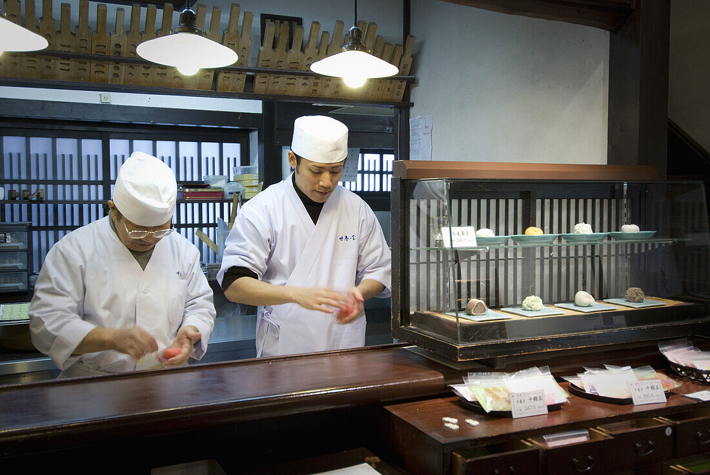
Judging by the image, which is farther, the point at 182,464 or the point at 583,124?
the point at 583,124

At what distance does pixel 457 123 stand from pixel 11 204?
405cm

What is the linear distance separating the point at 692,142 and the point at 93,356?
3.35 metres

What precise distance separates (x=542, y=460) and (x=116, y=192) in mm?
1723

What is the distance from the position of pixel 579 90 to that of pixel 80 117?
169 inches

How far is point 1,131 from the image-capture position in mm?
5039

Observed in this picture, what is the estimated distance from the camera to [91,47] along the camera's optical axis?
3398mm

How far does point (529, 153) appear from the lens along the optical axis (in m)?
3.23

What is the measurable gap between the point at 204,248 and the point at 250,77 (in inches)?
102

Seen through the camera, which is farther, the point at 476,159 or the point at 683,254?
the point at 476,159

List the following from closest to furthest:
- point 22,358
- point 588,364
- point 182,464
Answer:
1. point 182,464
2. point 588,364
3. point 22,358

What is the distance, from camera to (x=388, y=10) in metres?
4.32

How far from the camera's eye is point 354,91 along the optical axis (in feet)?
13.3

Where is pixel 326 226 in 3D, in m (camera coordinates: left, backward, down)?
(0.13, -2.63, -0.05)

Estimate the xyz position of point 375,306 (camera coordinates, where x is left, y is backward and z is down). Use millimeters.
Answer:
(-176, -4867, 594)

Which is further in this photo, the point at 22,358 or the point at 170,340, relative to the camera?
the point at 22,358

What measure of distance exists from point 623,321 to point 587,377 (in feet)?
1.05

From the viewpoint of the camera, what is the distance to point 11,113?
192 inches

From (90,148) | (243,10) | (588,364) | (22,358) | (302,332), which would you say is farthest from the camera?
(90,148)

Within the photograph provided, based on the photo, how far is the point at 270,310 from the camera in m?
2.62

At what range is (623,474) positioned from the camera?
167 cm

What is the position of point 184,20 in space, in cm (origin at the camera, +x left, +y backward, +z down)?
(66, -219, -84)

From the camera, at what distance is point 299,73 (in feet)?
12.5
